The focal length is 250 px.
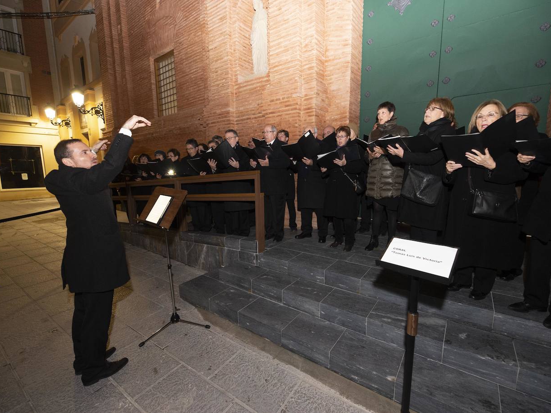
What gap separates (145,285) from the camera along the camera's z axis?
13.7 feet

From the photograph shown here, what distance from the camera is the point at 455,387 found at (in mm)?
1810

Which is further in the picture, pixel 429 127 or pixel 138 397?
pixel 429 127

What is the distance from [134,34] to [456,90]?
34.2ft

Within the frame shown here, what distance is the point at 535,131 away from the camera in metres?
2.01

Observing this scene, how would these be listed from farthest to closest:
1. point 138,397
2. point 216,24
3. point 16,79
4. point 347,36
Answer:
point 16,79 > point 216,24 > point 347,36 > point 138,397

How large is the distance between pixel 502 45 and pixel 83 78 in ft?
58.9

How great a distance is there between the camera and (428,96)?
15.6 ft

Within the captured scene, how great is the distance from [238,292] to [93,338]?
161 cm

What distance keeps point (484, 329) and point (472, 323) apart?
94mm

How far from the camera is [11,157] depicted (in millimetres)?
15275

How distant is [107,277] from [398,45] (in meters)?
6.21

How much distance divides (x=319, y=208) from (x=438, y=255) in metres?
3.03

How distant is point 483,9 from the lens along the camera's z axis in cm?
410

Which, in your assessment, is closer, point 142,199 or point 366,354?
point 366,354

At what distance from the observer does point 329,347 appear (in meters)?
2.28

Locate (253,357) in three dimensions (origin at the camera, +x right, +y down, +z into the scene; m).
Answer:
(-0.21, 1.49, 2.45)

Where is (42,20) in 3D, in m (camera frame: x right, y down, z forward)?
(-14.72, -11.77, 16.29)

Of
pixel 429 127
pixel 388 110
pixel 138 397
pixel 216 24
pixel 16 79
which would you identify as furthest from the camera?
pixel 16 79

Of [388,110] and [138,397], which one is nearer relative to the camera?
[138,397]

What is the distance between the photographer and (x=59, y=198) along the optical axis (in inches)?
83.4

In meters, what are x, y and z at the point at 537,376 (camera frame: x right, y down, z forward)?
(1.84, 1.19, 1.67)

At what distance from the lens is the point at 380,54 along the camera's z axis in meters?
5.22
